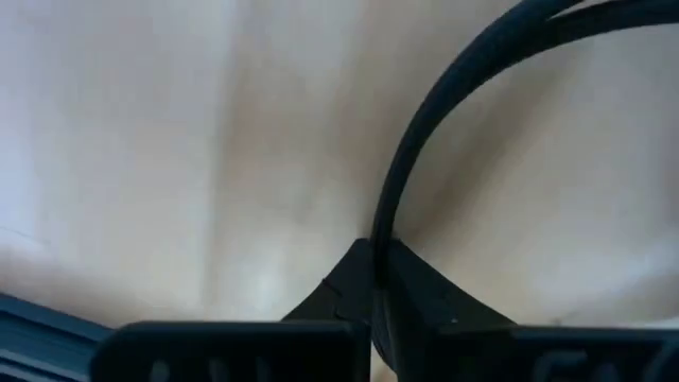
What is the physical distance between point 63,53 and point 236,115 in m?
0.052

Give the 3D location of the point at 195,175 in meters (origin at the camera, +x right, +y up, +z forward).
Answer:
(-0.048, 0.006, 0.111)

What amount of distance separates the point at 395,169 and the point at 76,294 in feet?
0.487

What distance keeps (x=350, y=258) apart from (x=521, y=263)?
2.39 inches

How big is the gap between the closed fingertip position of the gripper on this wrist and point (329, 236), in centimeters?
1.7

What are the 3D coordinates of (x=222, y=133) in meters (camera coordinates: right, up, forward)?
(-0.036, 0.018, 0.103)

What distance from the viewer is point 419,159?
0.324 ft

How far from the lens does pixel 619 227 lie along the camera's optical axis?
10.1 cm

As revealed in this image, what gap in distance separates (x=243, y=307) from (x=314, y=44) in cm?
10.3

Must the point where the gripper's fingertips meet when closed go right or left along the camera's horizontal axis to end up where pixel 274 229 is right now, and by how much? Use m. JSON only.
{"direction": "left", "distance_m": 0.033}

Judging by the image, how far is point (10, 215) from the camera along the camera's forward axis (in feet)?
0.427

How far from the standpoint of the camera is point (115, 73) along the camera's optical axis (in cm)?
9.8

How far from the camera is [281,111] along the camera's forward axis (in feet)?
0.320

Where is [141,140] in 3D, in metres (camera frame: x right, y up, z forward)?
(-0.063, 0.017, 0.108)

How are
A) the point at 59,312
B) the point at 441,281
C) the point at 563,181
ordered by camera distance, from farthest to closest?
the point at 59,312, the point at 563,181, the point at 441,281

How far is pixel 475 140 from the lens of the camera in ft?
0.309

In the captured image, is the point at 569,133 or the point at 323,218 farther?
the point at 323,218

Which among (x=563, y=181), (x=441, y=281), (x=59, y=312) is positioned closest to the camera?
(x=441, y=281)

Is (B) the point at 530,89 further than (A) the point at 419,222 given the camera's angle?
No

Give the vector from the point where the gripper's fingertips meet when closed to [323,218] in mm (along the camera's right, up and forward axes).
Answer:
(-16, 11, 3)

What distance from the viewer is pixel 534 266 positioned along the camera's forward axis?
11.1cm

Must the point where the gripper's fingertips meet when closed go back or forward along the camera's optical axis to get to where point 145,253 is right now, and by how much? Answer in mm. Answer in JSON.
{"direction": "forward", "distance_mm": 21}

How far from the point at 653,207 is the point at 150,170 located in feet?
0.502

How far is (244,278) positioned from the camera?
0.428ft

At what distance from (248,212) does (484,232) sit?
0.077 metres

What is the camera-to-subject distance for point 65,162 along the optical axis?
0.379 feet

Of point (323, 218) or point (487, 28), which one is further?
point (323, 218)
